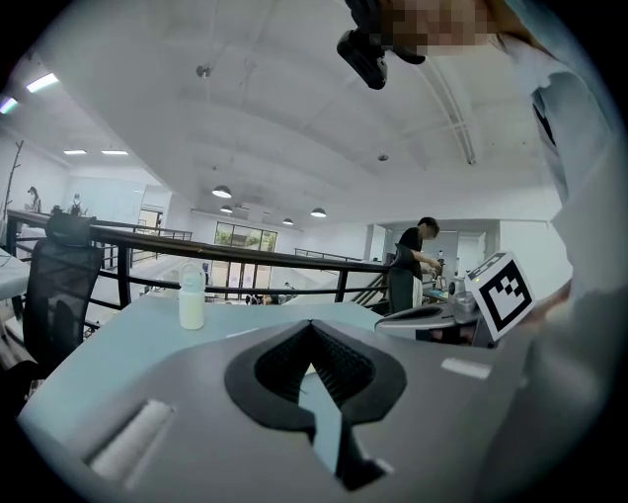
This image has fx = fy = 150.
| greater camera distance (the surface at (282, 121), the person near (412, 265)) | the surface at (282, 121) |
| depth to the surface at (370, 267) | 1.27 meters |
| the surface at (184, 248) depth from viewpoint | 0.57 meters |
